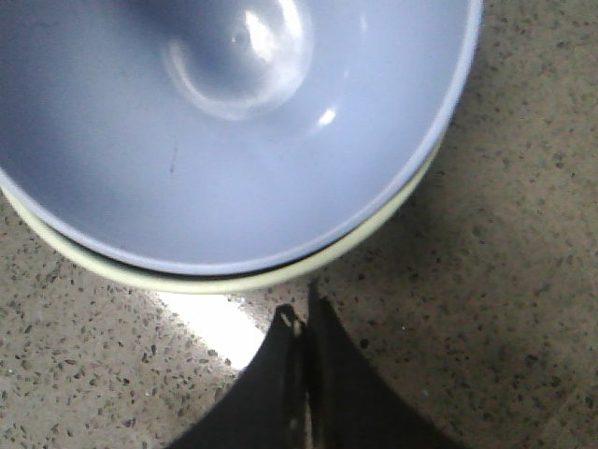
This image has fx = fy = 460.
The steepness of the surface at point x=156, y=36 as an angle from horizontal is 48 degrees.
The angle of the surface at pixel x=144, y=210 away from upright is 43 degrees.
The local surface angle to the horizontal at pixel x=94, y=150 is 48 degrees.
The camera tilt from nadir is 10 degrees.
